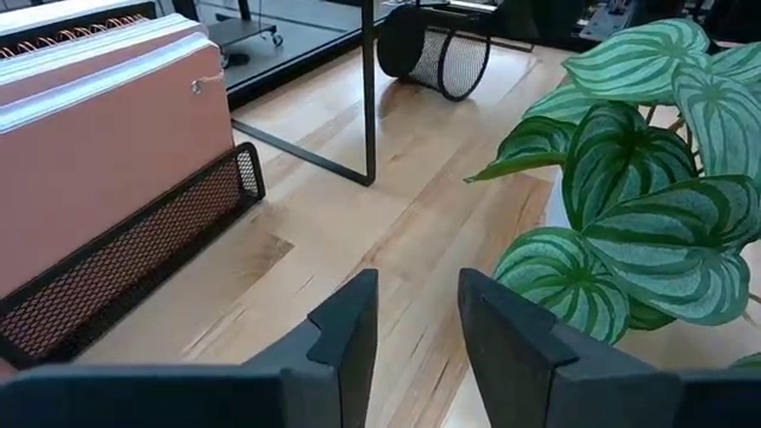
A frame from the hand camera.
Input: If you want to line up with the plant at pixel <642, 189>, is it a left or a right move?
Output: Right, as far as I can tell.
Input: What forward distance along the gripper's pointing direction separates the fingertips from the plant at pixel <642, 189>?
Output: About 0.067 m, forward only.
